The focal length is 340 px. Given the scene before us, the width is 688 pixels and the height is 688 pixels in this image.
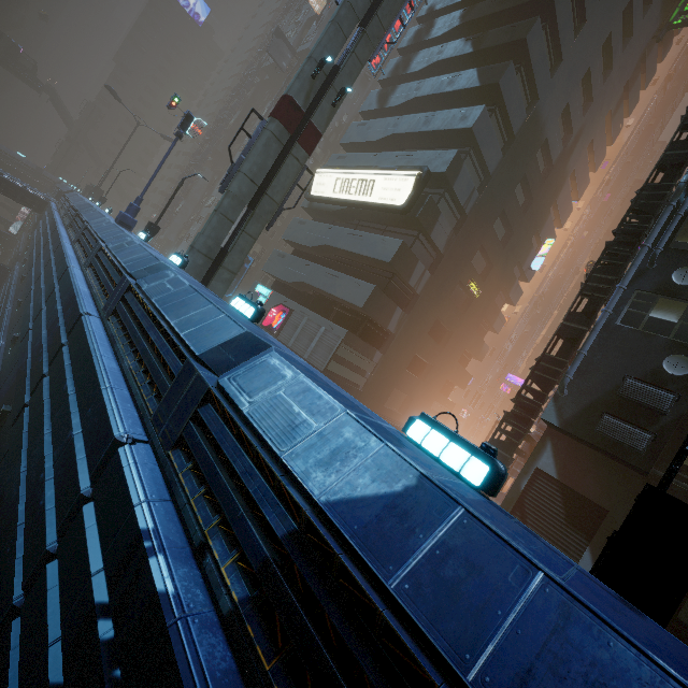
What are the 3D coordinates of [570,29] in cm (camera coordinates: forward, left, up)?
(2177, -1432, 1990)

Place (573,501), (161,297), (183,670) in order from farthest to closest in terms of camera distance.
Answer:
(573,501)
(161,297)
(183,670)

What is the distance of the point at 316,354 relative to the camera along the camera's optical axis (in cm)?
2012

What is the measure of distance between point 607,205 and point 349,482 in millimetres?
59097

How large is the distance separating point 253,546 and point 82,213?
25.3 m

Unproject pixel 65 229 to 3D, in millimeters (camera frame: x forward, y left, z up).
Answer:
(21859, 17727, 7275)

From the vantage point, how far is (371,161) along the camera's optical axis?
2416 centimetres

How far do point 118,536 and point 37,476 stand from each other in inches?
157

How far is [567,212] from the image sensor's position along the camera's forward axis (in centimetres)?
3114

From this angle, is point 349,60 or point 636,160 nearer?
point 349,60

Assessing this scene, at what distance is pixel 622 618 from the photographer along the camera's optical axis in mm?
2387

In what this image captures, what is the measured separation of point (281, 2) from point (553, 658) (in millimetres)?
94808

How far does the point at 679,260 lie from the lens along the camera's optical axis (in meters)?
11.0

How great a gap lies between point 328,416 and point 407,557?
5.60ft

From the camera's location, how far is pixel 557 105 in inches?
944

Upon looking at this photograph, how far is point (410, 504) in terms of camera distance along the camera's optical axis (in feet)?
9.86

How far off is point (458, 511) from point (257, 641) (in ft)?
6.63

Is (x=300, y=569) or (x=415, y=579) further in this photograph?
(x=300, y=569)

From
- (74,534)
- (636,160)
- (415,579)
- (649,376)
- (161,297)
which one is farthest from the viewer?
(636,160)

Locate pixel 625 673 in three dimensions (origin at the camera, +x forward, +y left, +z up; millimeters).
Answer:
(1991, -1627, -1907)

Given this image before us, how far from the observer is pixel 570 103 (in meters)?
24.9

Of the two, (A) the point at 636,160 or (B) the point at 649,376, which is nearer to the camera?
(B) the point at 649,376

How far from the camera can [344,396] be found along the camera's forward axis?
5.05m
